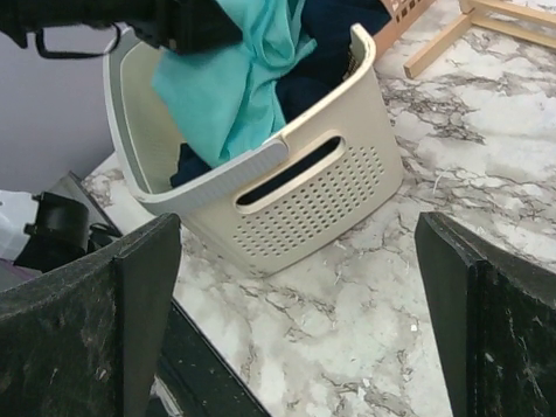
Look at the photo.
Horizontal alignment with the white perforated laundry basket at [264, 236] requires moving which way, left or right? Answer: Left.
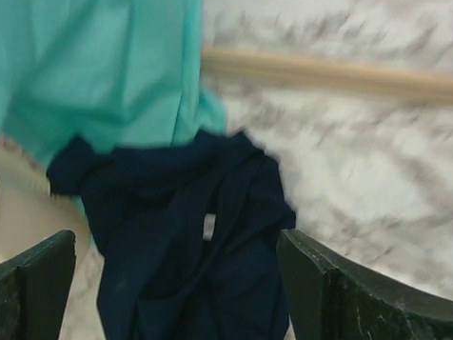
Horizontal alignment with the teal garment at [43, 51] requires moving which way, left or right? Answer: Left.
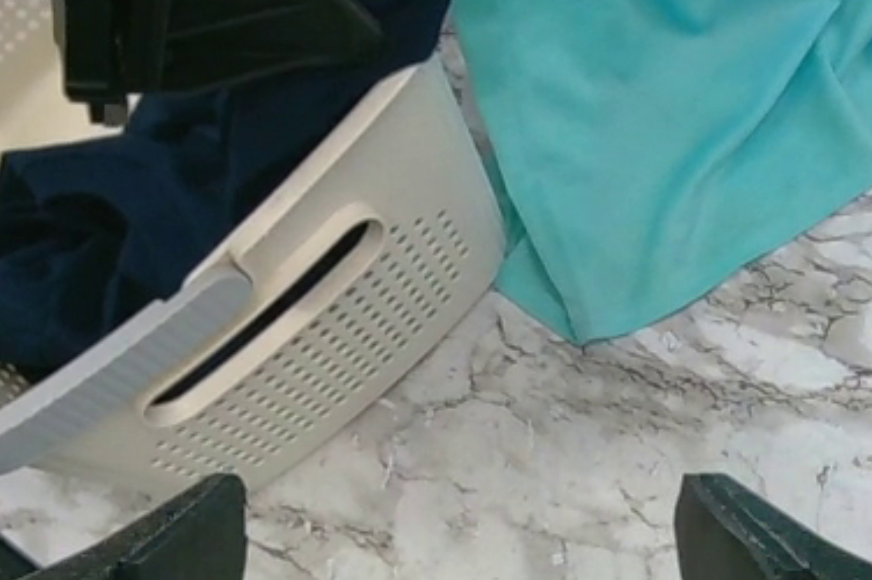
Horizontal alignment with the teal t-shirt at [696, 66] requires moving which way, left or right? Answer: Right.
